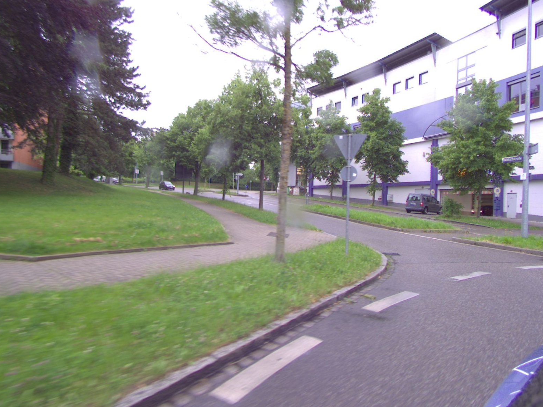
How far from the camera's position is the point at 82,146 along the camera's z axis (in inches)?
1128

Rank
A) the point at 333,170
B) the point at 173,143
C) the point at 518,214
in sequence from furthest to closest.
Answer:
the point at 333,170
the point at 173,143
the point at 518,214

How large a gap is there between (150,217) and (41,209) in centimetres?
352

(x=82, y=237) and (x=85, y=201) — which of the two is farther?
(x=85, y=201)

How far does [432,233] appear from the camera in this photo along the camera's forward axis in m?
16.2

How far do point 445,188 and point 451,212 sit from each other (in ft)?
44.2

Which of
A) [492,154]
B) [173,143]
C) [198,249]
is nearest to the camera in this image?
[198,249]

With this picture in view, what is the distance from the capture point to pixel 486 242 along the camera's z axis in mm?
13249

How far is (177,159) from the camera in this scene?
36.7 m

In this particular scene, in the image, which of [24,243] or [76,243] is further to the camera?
[76,243]

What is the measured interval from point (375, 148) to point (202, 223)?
30401 mm

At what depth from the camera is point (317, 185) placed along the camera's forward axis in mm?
55661

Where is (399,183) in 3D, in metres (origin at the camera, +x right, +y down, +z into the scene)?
(15.63, -2.35, 43.42)

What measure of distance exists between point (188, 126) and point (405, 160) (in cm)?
2380

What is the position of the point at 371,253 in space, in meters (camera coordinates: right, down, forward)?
(2.41, 1.17, 8.58)

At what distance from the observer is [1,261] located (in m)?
5.43

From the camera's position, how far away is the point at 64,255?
6159 mm

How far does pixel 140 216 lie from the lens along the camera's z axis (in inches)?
437

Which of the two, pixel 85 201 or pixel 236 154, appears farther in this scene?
pixel 236 154

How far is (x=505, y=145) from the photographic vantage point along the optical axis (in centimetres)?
2456

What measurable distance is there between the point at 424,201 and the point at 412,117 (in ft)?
47.3

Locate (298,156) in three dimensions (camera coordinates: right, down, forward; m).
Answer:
(3.88, -6.69, 50.90)

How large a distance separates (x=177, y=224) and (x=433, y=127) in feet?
121
